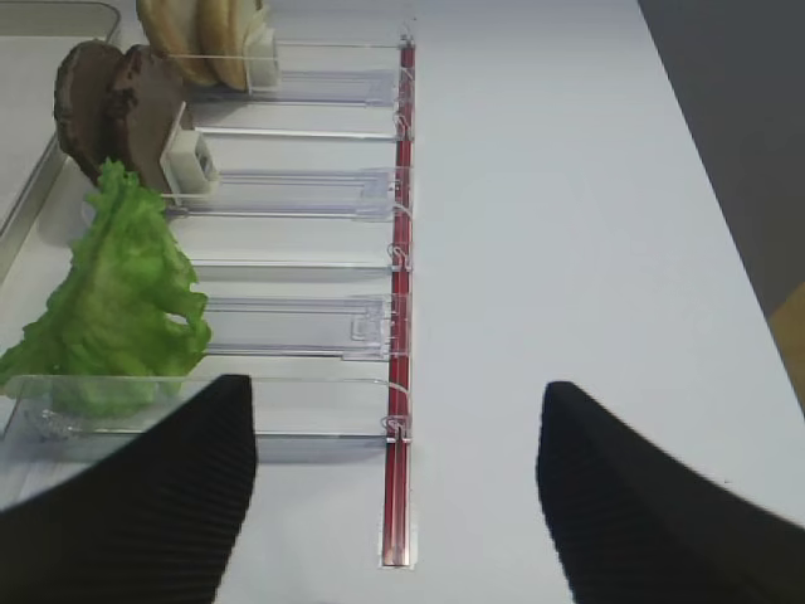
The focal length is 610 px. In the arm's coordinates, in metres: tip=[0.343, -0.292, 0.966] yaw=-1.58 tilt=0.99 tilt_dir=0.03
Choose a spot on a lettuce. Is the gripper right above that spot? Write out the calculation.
Lettuce: pixel (123, 315)
Spot straight below the gripper: (420, 577)
Gap right in the image: about -0.134 m
Gap up in the image: about 0.101 m
Image right, in the arm's axes = (cos(yaw), sin(yaw)) = (cos(-1.58), sin(-1.58)) = (-0.009, -1.000)
Image up, in the arm's axes = (-sin(yaw), cos(yaw)) = (1.000, -0.009)
Move = gap right * image right + gap up * image up = -0.134 * (-0.009, -1.000) + 0.101 * (1.000, -0.009) = (0.102, 0.133) m
New position = tip + move = (0.343, -0.292) + (0.102, 0.133) = (0.445, -0.159) m
Distance to move = sqrt(0.102^2 + 0.133^2) = 0.168 m
Lined up (within 0.02 m)? 0.168 >= 0.02, so no
